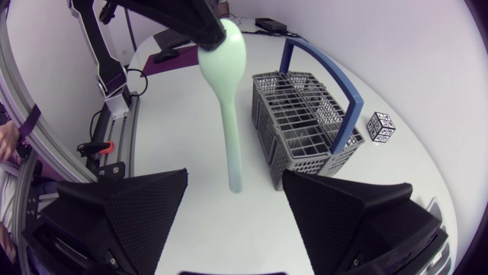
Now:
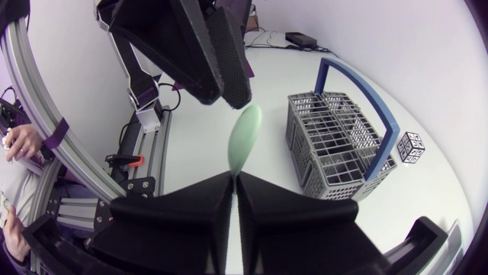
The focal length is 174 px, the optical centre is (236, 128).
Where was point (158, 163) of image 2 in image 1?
[128, 148]
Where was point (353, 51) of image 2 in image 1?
[323, 36]
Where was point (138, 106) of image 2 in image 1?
[107, 93]
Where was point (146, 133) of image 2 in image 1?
[115, 119]
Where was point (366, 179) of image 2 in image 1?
[332, 152]
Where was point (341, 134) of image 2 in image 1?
[306, 110]
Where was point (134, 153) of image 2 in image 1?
[104, 140]
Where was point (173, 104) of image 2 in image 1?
[140, 89]
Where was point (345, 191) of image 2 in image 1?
[311, 164]
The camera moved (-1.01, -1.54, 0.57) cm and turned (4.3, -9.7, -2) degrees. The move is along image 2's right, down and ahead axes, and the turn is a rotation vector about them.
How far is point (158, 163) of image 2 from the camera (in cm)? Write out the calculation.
In image 1: (128, 148)
Lens distortion: too large to triangulate
Depth by eye ≈ 36.2 cm
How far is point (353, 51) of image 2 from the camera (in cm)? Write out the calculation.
In image 1: (323, 36)
Lens distortion: too large to triangulate
Depth by eye ≈ 69.1 cm
